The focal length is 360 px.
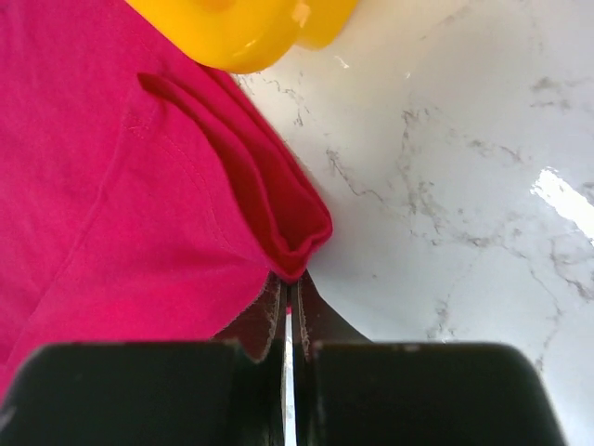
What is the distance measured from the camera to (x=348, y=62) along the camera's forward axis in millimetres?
131

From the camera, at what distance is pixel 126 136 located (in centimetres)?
18.1

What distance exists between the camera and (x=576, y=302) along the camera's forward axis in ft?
0.373

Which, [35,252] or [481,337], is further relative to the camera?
[35,252]

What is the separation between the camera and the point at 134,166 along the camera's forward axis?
18.4 centimetres

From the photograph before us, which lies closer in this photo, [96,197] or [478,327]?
[478,327]

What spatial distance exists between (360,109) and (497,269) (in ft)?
0.241

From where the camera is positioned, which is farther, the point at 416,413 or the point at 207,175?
the point at 207,175

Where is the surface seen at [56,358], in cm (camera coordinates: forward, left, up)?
(3.3, 2.2, -1.2)

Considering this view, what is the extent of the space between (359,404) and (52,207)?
246 millimetres

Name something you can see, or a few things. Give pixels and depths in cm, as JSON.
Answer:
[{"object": "yellow tray", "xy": [240, 27], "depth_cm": 8.0}]

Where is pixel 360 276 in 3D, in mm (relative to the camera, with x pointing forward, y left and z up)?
(145, -26, -21)

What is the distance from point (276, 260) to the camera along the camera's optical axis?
0.473 ft

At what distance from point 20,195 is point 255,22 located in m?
0.231

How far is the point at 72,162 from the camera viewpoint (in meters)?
0.206

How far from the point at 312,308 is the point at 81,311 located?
0.191 metres

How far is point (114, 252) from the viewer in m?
0.201

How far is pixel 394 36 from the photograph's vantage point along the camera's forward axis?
122 millimetres
